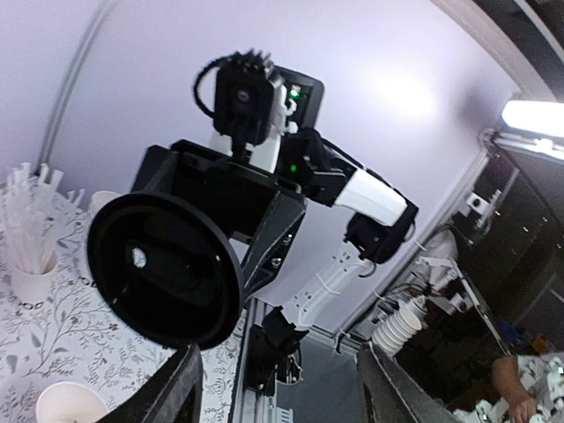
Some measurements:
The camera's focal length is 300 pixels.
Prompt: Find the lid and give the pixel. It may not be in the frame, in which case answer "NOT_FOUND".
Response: [162, 269]

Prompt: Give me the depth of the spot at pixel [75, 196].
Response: 721 mm

